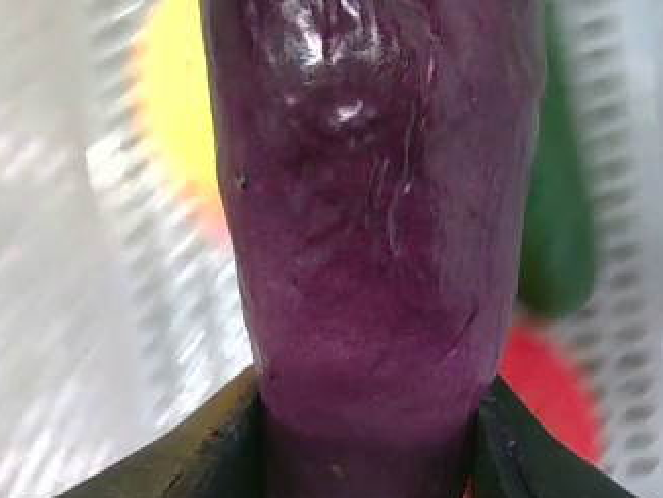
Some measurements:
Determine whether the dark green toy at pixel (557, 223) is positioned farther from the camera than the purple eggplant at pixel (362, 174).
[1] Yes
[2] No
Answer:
1
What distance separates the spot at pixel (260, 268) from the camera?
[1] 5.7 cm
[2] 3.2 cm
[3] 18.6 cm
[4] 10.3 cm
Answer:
4
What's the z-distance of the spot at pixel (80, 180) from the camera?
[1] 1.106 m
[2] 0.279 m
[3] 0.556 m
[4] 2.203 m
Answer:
2
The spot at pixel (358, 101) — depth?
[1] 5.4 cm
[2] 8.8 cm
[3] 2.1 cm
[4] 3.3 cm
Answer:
2
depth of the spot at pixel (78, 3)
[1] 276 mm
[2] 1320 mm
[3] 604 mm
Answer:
1
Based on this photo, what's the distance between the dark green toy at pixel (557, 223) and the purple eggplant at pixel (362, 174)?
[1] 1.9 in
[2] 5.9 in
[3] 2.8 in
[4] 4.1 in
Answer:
2
